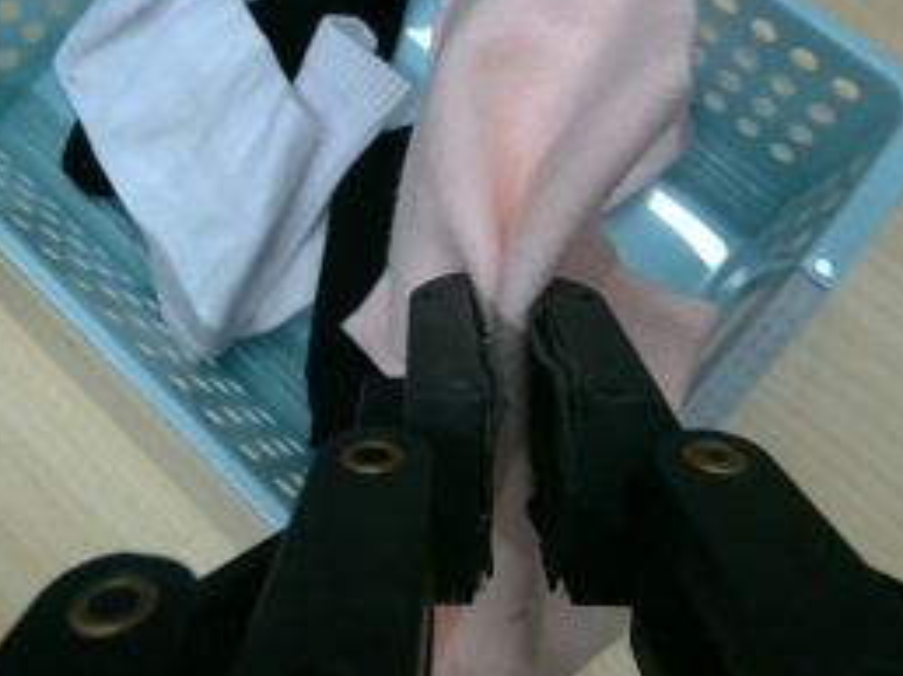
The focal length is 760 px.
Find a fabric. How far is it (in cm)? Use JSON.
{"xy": [229, 145], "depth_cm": 27.6}
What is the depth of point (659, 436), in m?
0.07
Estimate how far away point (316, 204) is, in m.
0.28
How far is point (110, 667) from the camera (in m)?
0.05
